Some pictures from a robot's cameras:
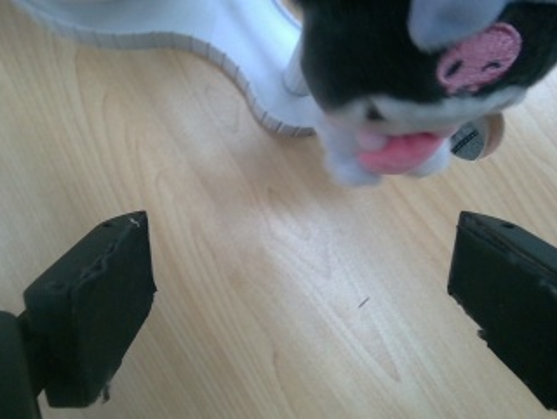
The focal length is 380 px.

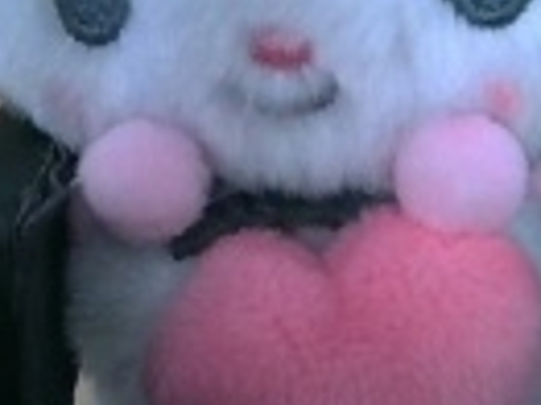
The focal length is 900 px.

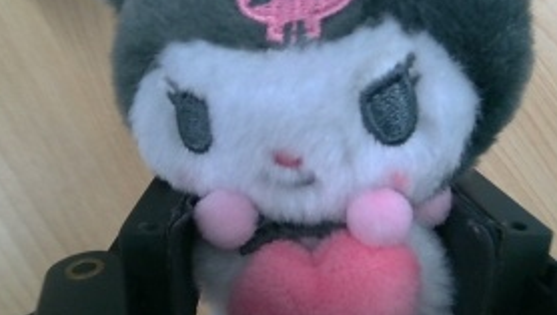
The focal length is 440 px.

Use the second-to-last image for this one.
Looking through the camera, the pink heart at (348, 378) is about 6.8 cm away.
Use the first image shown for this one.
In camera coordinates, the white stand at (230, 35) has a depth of 21.1 cm.
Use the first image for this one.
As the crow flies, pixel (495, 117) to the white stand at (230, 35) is 18.0 cm.
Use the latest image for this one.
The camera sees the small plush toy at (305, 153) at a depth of 6.9 cm.
